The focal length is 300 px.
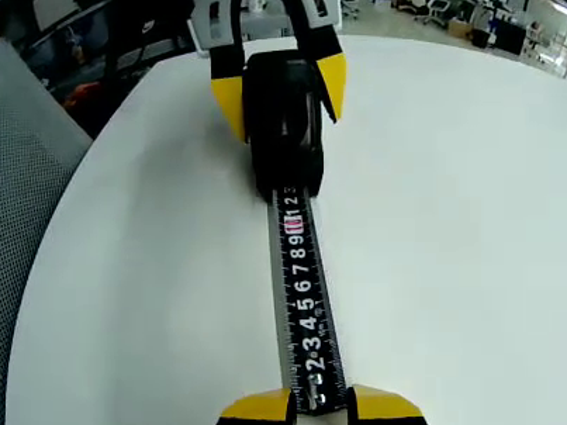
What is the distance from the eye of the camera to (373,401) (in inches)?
3.22

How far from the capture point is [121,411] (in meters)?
0.113

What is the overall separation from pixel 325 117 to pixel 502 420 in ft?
0.884

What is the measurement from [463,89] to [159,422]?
1.510 feet

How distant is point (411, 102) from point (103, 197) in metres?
0.318

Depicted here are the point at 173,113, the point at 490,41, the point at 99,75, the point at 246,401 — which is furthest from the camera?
the point at 490,41

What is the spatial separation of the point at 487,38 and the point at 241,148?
4633mm

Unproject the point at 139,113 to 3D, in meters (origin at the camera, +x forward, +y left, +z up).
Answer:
(0.326, 0.178, 0.126)

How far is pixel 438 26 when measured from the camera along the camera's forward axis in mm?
3551

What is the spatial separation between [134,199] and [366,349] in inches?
7.81

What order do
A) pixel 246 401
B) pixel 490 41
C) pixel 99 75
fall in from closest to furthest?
pixel 246 401
pixel 99 75
pixel 490 41

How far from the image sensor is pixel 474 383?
0.351ft

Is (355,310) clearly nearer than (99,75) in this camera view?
Yes

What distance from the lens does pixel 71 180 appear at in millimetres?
254

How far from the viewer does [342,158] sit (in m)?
0.226

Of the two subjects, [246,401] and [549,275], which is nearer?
[246,401]

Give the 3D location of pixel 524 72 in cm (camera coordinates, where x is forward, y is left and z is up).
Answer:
(43.6, -50.1, 33.0)

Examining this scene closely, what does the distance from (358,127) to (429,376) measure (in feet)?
0.690

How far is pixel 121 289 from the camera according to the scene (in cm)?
16.3

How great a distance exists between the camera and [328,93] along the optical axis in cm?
18.7

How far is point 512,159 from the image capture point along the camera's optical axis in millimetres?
222

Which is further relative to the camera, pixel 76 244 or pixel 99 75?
pixel 99 75

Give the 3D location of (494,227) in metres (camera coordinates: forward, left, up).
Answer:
(0.171, -0.146, -0.006)
